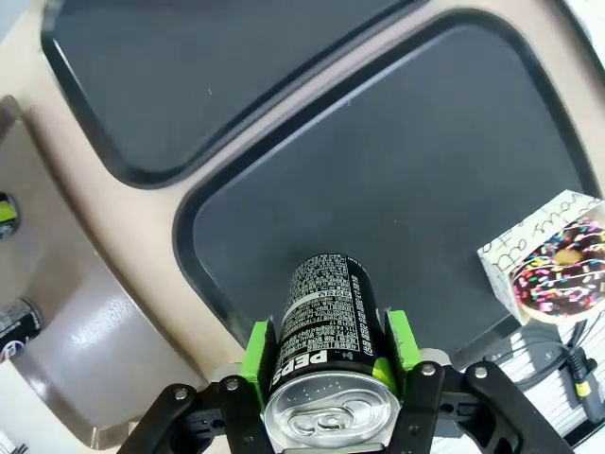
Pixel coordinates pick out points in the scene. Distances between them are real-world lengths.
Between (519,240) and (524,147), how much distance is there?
7.7 centimetres

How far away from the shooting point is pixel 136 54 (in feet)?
0.745

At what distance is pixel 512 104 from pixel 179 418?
28.9 centimetres

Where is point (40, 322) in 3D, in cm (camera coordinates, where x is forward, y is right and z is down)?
(31.1, -32.1, 9.3)

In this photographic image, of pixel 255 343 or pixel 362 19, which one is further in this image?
pixel 362 19

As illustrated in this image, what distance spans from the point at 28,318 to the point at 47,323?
26 mm

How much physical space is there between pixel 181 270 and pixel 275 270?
0.265 ft

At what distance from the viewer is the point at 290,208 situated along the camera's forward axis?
0.257 metres

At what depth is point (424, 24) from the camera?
8.28 inches

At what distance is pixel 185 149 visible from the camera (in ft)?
0.816

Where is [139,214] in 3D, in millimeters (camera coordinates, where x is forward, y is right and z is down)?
(268, -146, -26)

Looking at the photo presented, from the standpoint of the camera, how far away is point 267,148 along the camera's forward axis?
0.806 feet

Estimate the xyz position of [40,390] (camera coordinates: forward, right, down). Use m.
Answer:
(0.338, -0.375, 0.203)

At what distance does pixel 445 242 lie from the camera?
258 mm

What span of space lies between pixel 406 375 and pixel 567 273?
172mm

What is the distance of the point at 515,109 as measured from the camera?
222 mm

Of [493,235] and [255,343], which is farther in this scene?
[493,235]

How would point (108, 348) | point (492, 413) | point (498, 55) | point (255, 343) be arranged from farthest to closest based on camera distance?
point (108, 348), point (498, 55), point (255, 343), point (492, 413)

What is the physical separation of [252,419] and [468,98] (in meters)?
0.252

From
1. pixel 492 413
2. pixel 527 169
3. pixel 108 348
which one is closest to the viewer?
pixel 492 413

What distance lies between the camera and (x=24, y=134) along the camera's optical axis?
248 millimetres

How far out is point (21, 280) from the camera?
29.7 centimetres

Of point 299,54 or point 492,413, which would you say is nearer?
point 492,413
